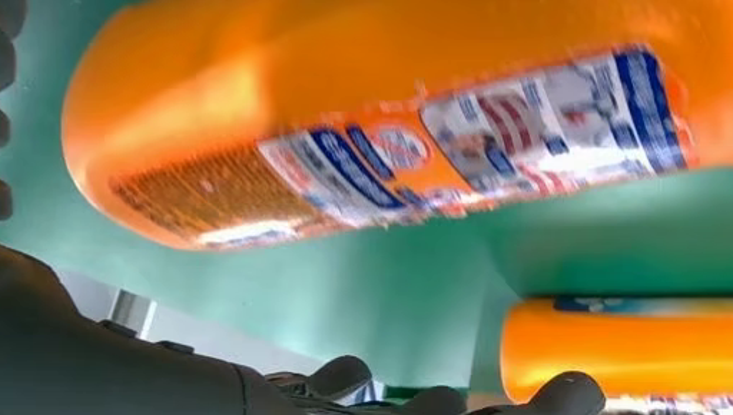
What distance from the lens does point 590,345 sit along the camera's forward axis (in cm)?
36.0

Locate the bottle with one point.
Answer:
(576, 106)

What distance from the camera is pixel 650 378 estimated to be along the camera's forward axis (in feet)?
1.112

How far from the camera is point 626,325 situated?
354 mm

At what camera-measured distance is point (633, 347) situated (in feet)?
1.135

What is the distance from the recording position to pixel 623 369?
347 mm

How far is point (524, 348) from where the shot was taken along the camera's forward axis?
0.381m
